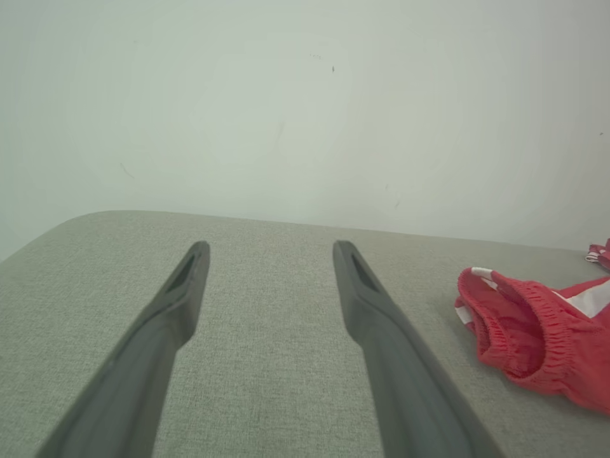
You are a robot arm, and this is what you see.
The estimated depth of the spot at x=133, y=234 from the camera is 399 millimeters.
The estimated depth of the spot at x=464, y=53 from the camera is 599 millimeters.
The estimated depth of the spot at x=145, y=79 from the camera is 557 millimeters.
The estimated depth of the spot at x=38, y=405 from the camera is 176 millimeters.
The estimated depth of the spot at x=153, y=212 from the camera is 485 millimeters.
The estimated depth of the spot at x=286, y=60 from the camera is 573 millimeters.
